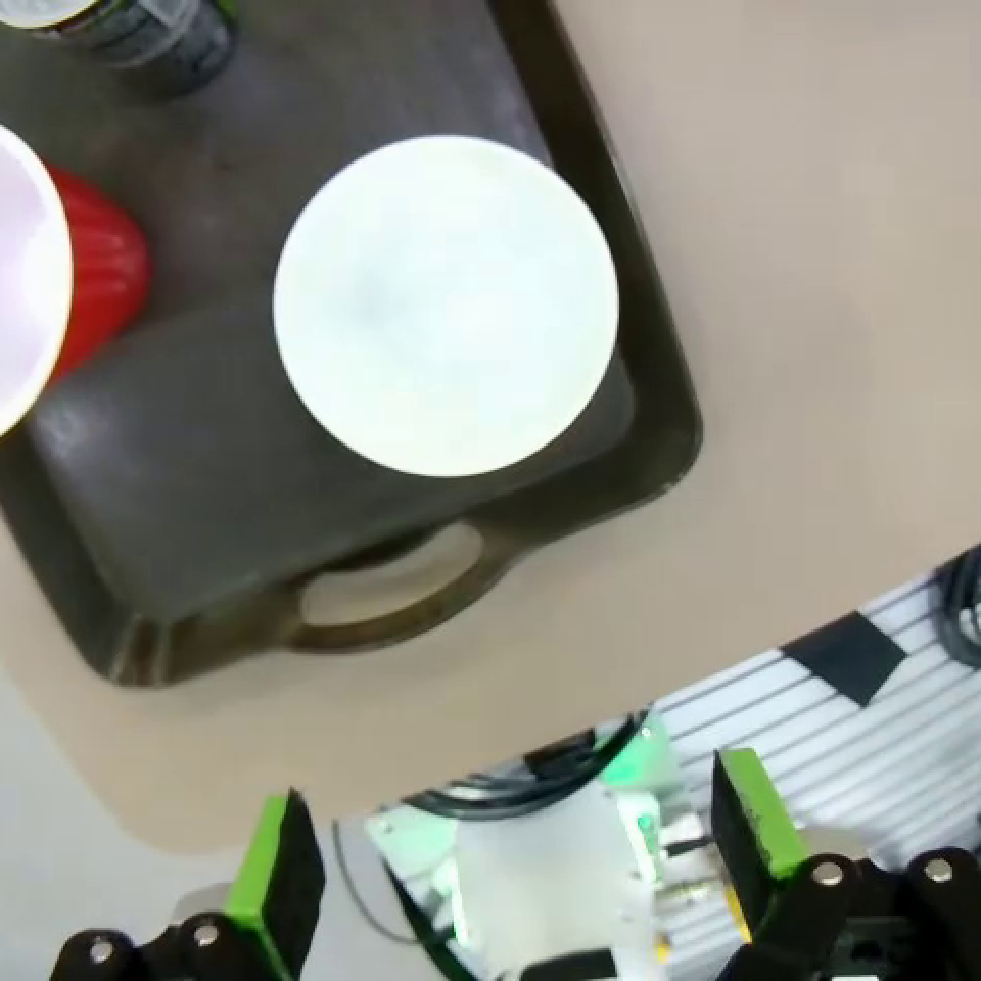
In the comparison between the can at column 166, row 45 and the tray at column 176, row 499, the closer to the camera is the can.
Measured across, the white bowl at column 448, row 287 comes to 11.2 cm.
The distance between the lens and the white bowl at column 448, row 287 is 23.3 cm.
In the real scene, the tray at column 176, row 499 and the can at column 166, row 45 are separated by 18.3 cm, point to point.
